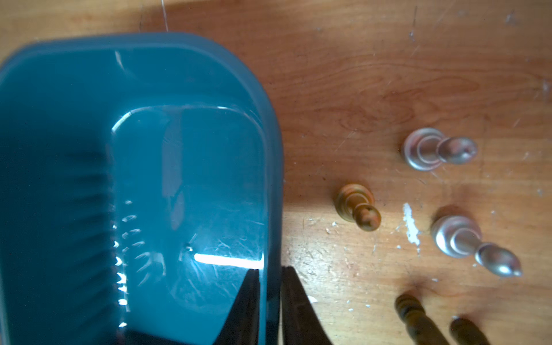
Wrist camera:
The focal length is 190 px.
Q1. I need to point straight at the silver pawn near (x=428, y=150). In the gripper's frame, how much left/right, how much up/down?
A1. right 0.09 meters and up 0.05 meters

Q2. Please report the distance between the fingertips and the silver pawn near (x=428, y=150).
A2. about 0.11 meters

